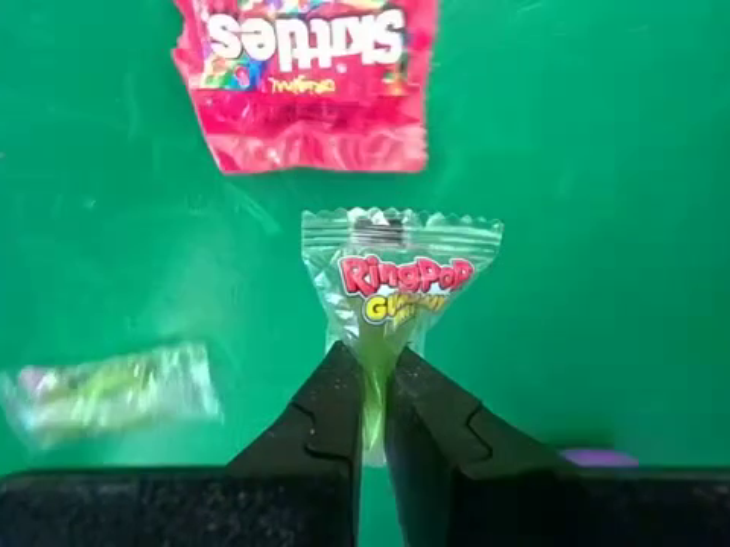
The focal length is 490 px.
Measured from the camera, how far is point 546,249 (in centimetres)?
20.2

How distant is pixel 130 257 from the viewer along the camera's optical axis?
0.538ft

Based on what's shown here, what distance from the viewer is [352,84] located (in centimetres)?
14.9

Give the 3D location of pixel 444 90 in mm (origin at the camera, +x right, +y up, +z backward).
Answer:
(26, 60, -165)

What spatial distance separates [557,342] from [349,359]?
0.157 metres

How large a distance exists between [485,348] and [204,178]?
0.445 feet

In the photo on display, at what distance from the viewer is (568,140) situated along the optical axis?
0.602 feet

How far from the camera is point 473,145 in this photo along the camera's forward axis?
0.176 meters

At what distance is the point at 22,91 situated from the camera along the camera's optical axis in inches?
5.35

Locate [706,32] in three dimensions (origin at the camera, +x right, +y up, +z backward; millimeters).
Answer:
(117, 83, -178)

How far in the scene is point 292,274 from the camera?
181mm

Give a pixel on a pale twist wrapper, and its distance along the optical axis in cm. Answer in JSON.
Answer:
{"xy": [104, 392], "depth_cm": 18.3}

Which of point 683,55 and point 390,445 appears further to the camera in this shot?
point 683,55

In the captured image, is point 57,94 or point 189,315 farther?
point 189,315

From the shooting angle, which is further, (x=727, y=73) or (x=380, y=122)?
(x=727, y=73)

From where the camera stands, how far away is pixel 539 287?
0.687ft

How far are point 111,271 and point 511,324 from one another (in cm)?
16.0

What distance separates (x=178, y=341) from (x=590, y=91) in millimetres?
173
